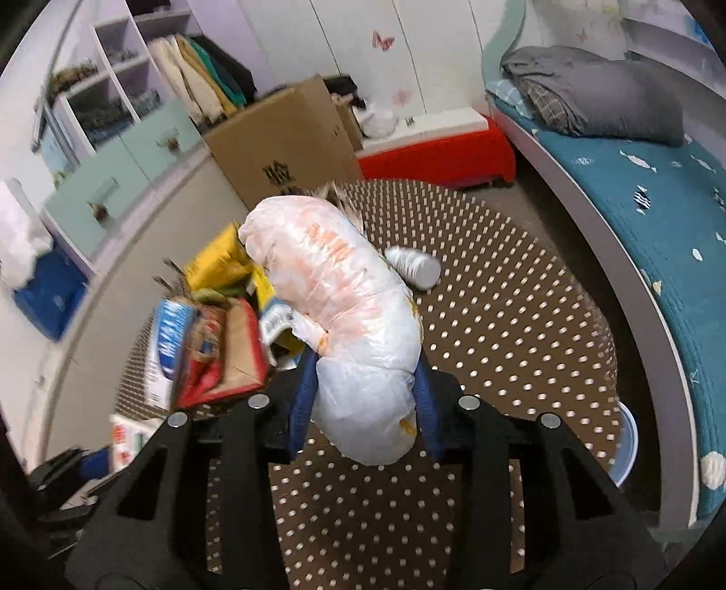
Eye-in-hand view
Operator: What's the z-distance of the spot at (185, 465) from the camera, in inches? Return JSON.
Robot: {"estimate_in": 1.9}
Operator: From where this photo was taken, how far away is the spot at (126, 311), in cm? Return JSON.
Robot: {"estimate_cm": 55.4}
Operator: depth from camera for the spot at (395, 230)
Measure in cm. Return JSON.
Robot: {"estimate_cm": 28.5}
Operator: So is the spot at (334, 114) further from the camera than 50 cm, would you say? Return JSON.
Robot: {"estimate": true}
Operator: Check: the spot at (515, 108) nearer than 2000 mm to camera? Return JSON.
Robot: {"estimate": true}
